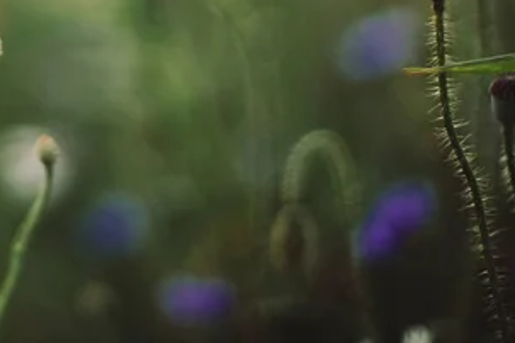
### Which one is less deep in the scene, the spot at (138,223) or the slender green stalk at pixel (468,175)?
The slender green stalk at pixel (468,175).

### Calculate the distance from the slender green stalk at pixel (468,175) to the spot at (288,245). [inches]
About 4 inches.

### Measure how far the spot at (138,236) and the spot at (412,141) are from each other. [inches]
About 4 inches.

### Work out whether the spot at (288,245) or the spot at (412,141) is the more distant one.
The spot at (412,141).

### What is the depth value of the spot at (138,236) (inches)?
About 27 inches.

